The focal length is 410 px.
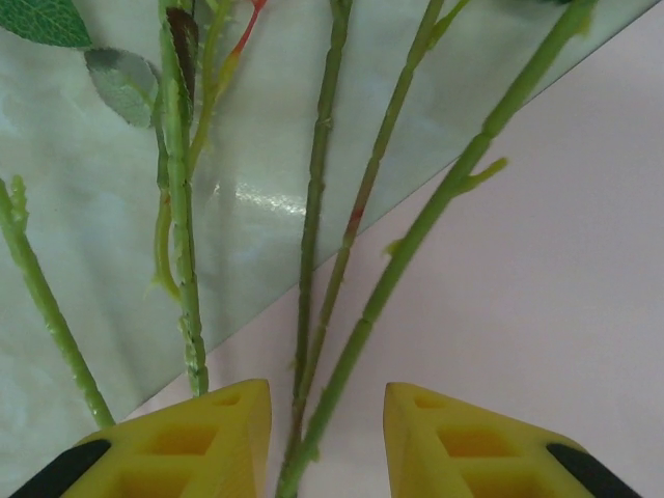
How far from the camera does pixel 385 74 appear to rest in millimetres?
117

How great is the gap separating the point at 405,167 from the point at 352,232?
0.99 inches

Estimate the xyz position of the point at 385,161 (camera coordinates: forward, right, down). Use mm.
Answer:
(122, 18, -27)

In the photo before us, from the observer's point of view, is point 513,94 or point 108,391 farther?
point 108,391

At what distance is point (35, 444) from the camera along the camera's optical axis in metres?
0.152

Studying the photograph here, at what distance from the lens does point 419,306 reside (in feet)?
0.427

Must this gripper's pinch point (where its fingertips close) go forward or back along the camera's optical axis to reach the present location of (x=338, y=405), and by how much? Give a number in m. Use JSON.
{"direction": "forward", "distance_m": 0.045}

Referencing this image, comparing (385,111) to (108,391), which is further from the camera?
(108,391)

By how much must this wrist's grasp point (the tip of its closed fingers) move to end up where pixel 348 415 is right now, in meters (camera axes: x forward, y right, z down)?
(0.046, 0.007, 0.022)

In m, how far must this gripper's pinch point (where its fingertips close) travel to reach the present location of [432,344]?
0.052

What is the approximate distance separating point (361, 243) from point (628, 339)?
0.294ft

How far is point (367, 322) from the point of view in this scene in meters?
0.132

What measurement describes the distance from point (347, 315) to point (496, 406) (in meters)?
0.059

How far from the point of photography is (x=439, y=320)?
5.14 inches

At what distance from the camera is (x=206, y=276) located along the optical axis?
0.133 m

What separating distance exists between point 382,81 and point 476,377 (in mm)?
98

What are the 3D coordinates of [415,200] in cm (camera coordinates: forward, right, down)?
(12.3, 2.7, -1.6)

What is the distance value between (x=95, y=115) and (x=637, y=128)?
160mm

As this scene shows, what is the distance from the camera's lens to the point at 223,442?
0.065 metres

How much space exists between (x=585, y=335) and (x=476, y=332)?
34 mm

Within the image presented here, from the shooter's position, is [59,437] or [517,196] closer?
[517,196]

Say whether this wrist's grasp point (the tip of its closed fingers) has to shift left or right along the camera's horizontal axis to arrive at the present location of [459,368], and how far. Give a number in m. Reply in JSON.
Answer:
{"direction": "right", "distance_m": 0.043}

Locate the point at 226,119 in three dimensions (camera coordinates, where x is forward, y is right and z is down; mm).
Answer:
(123, -30, -40)

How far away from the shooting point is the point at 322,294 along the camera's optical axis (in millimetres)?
131

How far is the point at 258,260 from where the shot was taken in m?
0.131
